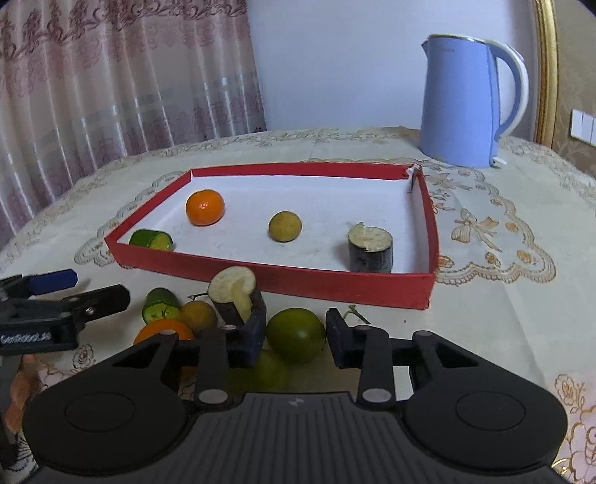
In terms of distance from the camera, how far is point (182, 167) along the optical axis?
52.2cm

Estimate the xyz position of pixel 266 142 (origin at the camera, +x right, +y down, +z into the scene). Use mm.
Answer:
(-63, -229, 572)

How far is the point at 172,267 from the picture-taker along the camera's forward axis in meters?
0.23

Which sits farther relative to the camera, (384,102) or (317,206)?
(384,102)

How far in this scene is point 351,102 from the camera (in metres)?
1.05

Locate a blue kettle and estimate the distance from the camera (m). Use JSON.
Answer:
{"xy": [469, 101], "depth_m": 0.339}

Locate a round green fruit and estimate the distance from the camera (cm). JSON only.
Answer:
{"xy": [295, 341], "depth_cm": 13.1}

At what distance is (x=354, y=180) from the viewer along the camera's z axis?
0.33 m

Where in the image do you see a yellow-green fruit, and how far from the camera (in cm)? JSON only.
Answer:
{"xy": [284, 226], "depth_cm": 25.5}

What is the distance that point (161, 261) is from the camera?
0.23 m

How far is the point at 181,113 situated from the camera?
3.208ft

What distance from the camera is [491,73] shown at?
0.30 meters

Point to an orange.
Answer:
[163,330]

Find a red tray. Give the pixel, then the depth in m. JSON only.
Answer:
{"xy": [335, 285], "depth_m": 0.188}

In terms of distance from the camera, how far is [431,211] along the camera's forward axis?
226 millimetres

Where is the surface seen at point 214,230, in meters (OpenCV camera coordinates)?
(-0.089, -0.019, 0.300)

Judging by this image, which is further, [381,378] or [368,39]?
[368,39]

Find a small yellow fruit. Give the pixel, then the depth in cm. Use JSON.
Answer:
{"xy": [197, 317], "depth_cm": 17.8}

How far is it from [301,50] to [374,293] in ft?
4.00

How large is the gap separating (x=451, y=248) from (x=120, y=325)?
30.7 cm

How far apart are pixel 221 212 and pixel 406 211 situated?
208 mm

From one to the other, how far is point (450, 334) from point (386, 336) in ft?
0.36

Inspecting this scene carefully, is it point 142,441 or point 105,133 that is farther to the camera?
point 105,133
